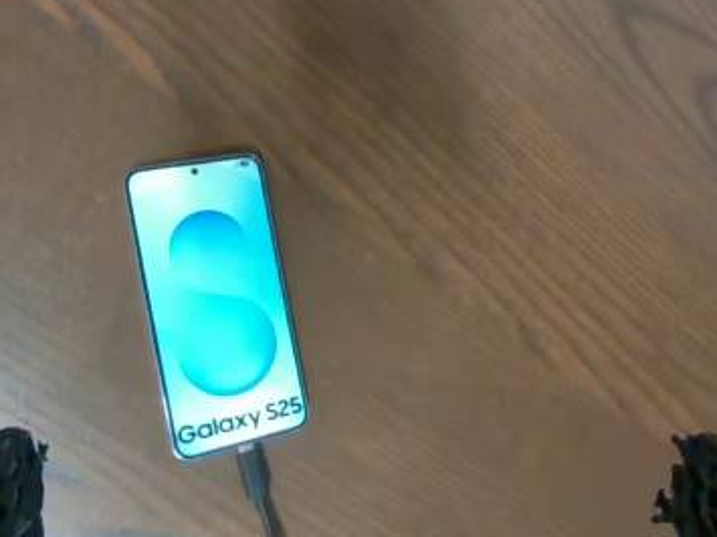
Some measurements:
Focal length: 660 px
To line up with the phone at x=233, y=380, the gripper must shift left.
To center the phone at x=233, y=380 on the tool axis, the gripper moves 6.2 cm to the left and 13.7 cm down.
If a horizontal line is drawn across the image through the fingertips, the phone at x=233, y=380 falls above it.
